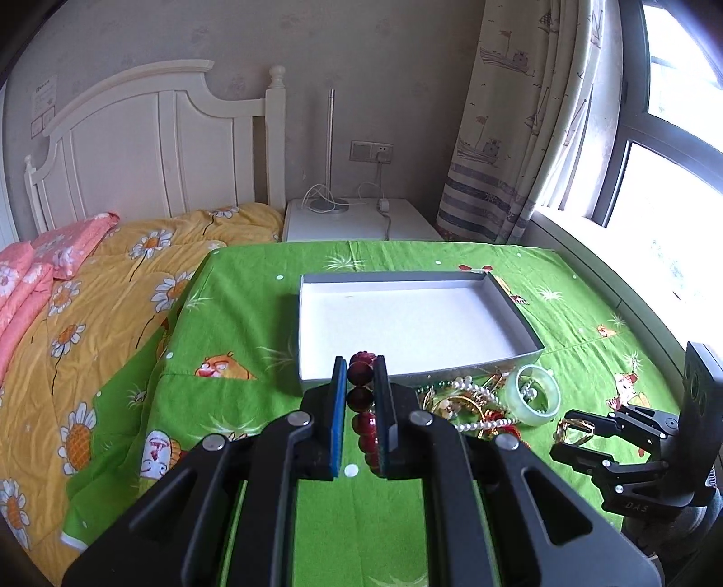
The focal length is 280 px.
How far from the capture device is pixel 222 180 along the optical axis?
938mm

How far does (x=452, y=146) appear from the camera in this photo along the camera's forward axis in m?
1.048

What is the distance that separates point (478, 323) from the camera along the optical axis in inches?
14.23

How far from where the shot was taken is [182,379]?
0.836 ft

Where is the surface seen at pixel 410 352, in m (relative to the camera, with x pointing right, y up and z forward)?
(0.058, -0.064, 0.316)

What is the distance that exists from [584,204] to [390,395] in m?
1.108

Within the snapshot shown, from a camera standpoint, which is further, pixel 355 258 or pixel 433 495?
pixel 355 258

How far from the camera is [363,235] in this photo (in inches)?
33.77

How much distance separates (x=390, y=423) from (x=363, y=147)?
112.5 centimetres

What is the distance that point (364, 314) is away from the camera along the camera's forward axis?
0.359 m

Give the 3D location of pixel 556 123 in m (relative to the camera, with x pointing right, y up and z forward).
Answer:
(0.511, 0.455, 0.487)

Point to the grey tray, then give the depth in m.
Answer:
(420, 316), 0.364 m

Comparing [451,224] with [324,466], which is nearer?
[324,466]

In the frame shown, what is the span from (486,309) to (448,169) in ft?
3.158

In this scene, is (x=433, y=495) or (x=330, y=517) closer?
(x=433, y=495)

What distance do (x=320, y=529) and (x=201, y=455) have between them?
0.175 metres

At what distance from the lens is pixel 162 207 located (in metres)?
0.926

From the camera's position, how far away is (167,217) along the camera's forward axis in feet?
3.121
